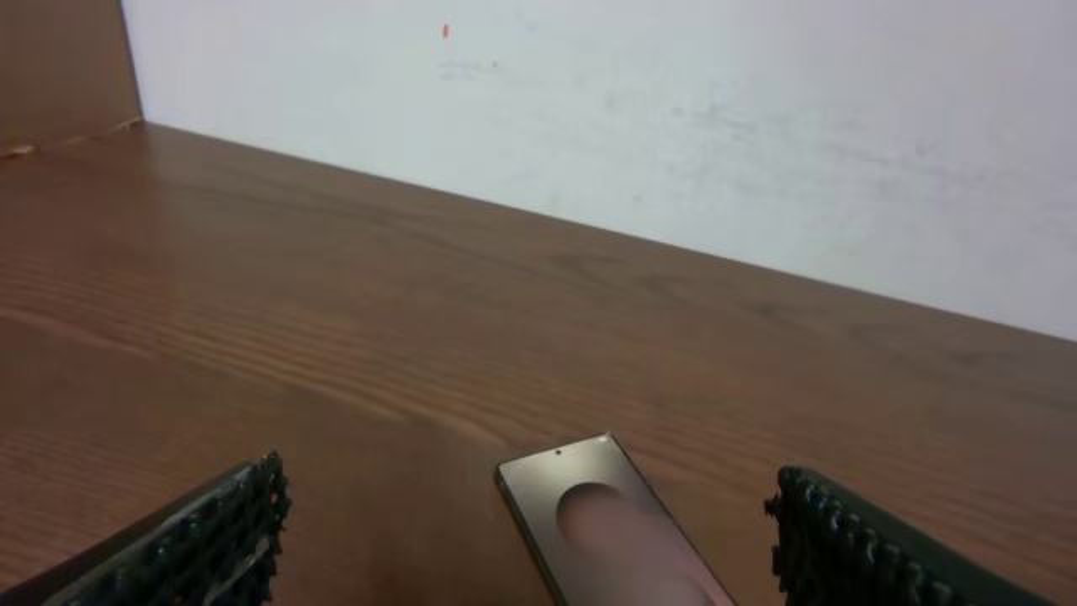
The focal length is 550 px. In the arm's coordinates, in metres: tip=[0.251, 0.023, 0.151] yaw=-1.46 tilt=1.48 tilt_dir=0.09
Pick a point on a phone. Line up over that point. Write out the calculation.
Phone: at (621, 537)
Where the gripper would land: below the picture
Offset right in the picture: about 0.074 m
Offset up in the picture: about 0.115 m
Picture right, in the arm's axes = (cos(yaw), sin(yaw)) = (cos(-1.46), sin(-1.46)) = (0.111, -0.994)
Picture up, in the arm's axes = (-sin(yaw), cos(yaw)) = (0.994, 0.111)
Move = offset right * picture right + offset up * picture up = 0.074 * (0.111, -0.994) + 0.115 * (0.994, 0.111) = (0.123, -0.061) m
Goal = tip + move = (0.251, 0.023) + (0.123, -0.061) = (0.374, -0.038) m
Length of the move = sqrt(0.123^2 + (-0.061)^2) = 0.137 m
Already lined up (within 0.02 m)? 0.137 >= 0.02, so no
